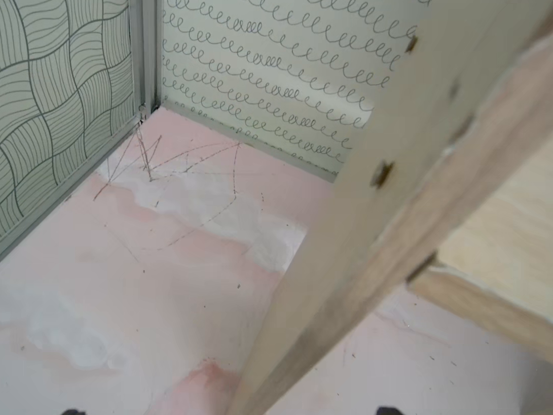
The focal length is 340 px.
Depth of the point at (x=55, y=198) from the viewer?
40.2 centimeters
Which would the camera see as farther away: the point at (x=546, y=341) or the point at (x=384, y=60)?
The point at (x=384, y=60)
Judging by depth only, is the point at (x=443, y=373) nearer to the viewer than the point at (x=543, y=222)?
No
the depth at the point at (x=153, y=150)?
43.2 centimeters
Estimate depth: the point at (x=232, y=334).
30.9 centimeters
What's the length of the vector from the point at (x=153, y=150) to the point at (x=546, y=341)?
42.2 centimeters
